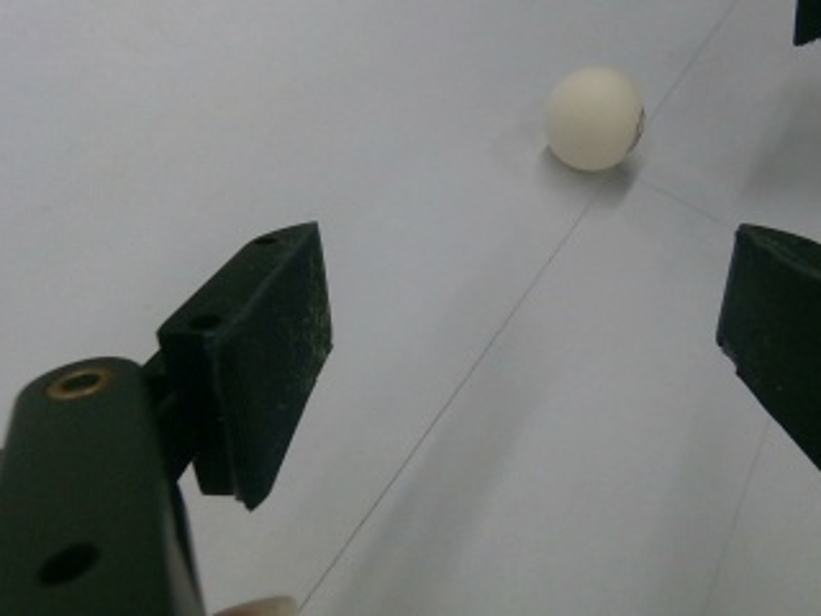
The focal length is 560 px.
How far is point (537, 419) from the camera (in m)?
0.176
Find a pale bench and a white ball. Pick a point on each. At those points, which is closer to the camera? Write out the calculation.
Pale bench: at (203, 116), depth ≈ 23.3 cm
White ball: at (596, 119), depth ≈ 20.9 cm
Comparison: 20.9 < 23.3
Closer to the camera: white ball
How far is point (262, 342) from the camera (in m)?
0.080
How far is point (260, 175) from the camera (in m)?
0.219
